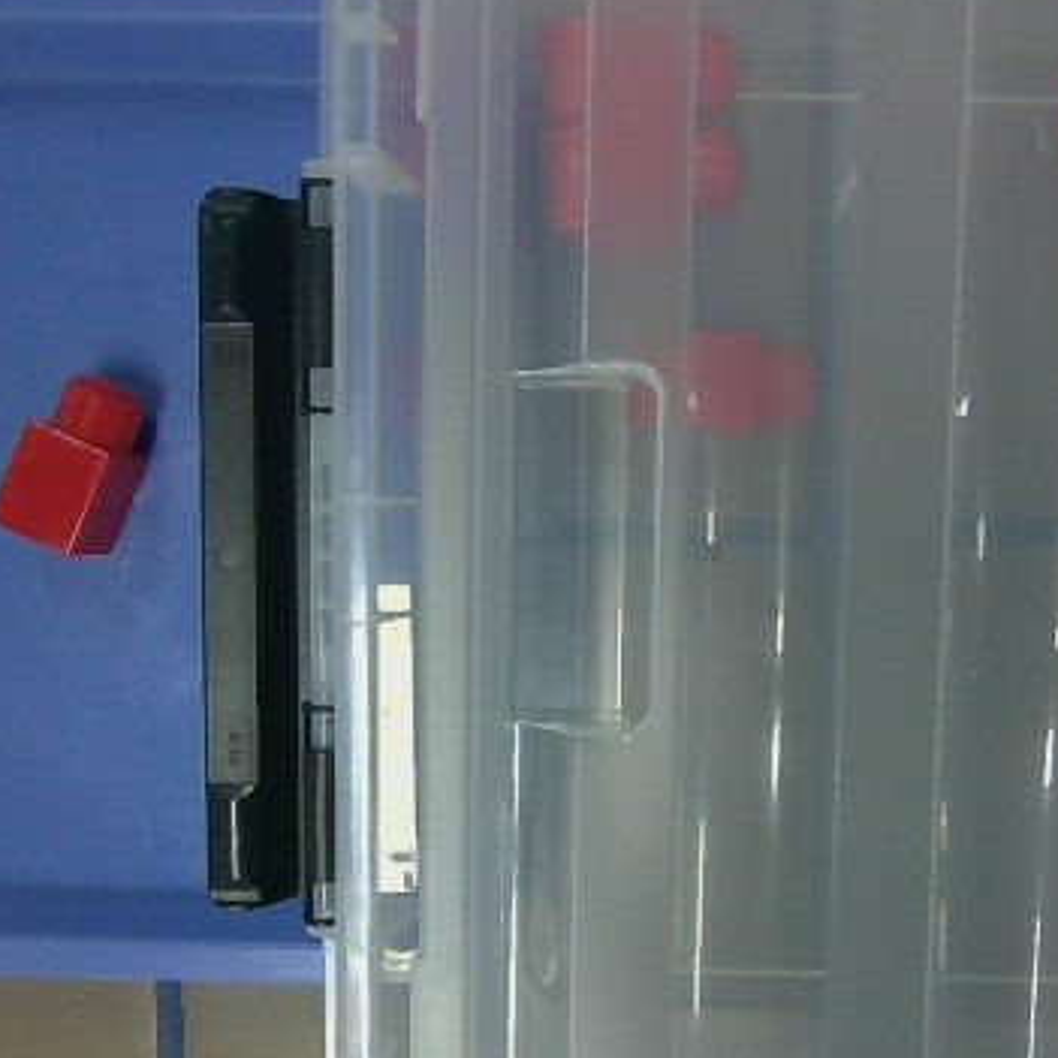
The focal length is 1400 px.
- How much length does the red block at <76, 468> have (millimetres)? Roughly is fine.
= 58
